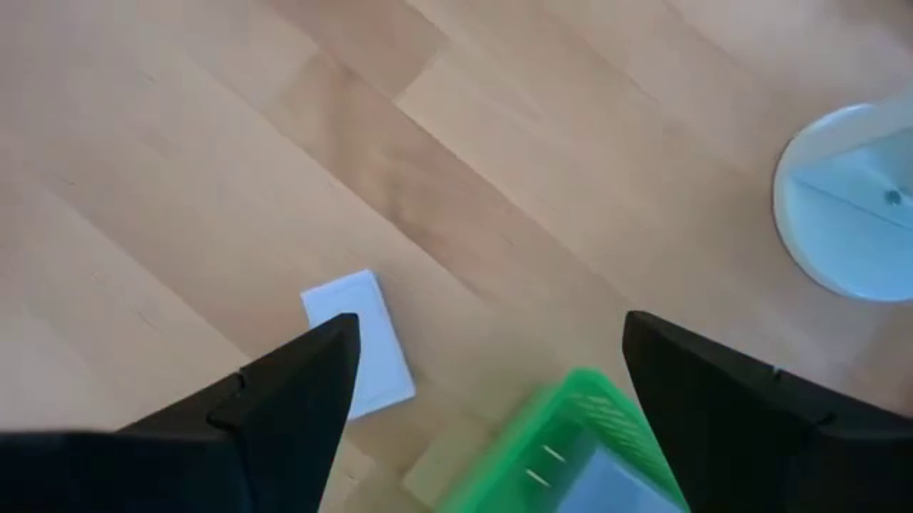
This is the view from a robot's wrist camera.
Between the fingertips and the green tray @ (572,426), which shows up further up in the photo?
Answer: the fingertips
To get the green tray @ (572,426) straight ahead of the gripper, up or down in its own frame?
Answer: down
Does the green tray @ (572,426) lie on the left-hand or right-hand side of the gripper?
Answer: right
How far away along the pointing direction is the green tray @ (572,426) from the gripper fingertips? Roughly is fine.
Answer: 8 cm
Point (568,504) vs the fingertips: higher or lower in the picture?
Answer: lower
